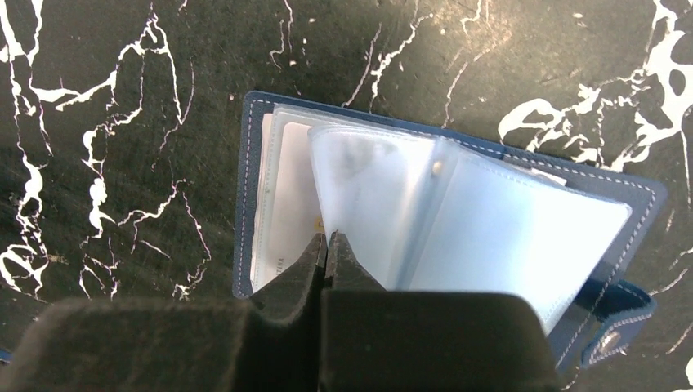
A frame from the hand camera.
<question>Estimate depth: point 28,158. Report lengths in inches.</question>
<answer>6.6</answer>
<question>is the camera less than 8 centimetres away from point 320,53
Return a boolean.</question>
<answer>false</answer>
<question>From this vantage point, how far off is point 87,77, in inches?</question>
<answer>5.8</answer>
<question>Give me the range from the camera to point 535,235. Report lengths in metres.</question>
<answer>0.122</answer>
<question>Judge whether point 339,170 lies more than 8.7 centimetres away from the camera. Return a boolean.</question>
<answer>true</answer>
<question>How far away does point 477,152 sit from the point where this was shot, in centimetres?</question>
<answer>13.7</answer>
